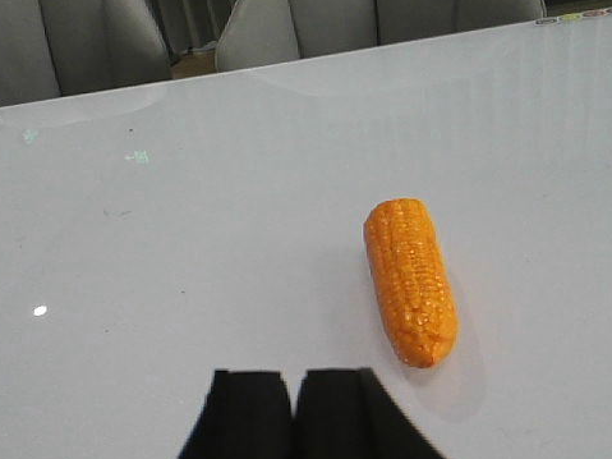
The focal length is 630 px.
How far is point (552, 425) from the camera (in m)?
0.295
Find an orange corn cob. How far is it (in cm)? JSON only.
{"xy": [413, 293], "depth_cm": 33.2}
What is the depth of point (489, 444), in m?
0.292
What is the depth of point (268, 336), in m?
0.384
